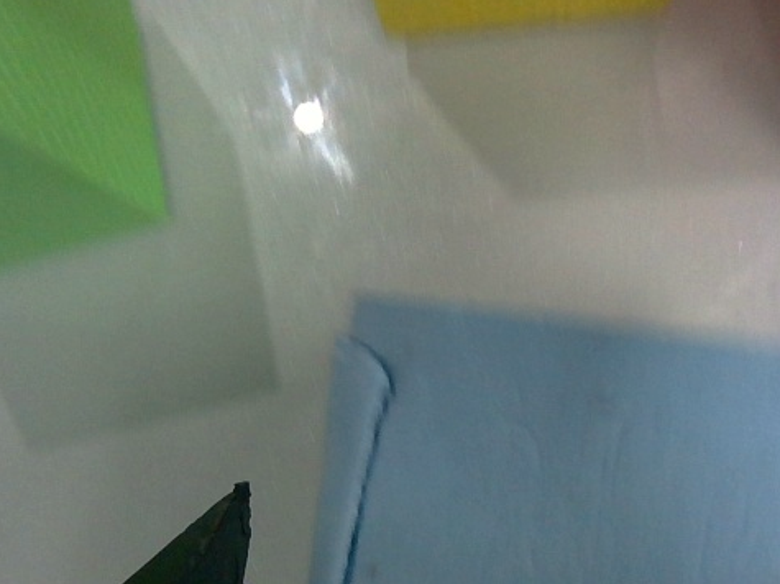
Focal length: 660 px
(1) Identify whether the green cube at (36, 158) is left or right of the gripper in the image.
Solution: Left.
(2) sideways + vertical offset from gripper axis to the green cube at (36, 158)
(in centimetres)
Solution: Left: 7.8 cm, up: 4.3 cm.
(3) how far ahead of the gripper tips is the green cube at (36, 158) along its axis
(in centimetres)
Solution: Approximately 3.8 cm.
